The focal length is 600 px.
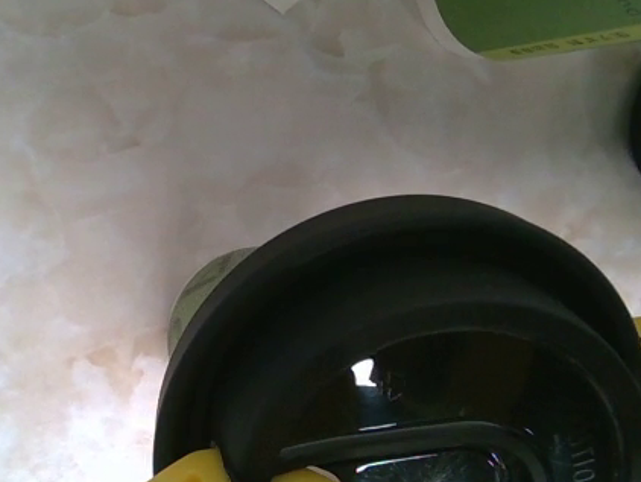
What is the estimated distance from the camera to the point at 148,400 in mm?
212

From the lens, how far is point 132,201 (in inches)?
8.09

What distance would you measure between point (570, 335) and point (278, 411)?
1.74 inches

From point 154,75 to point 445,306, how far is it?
158mm

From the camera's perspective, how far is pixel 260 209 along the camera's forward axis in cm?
22.6

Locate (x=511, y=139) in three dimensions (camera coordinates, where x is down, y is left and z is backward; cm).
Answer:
(-4.4, -8.2, -27.4)

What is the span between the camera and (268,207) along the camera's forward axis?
228mm

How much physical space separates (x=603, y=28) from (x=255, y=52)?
0.365 ft

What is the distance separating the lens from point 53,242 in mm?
195

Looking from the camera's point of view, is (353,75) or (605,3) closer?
(605,3)

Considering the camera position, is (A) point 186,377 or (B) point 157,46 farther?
(B) point 157,46

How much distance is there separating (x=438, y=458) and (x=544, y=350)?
0.078 ft

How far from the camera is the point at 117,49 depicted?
0.656 ft

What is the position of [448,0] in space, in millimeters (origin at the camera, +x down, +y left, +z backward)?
(-87, -46, -230)

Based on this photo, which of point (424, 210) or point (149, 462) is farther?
point (149, 462)

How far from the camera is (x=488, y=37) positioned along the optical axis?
228 millimetres

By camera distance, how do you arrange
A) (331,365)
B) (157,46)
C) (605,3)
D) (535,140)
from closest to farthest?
(331,365) → (605,3) → (157,46) → (535,140)

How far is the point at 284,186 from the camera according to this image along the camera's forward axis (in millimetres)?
230

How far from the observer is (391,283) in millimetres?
89

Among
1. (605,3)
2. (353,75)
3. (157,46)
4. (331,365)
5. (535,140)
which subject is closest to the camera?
(331,365)

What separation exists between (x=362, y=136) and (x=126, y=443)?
14.8cm

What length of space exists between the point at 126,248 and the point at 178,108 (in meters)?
0.05

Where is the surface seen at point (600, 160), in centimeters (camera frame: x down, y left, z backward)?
(-3.7, -12.9, -29.7)
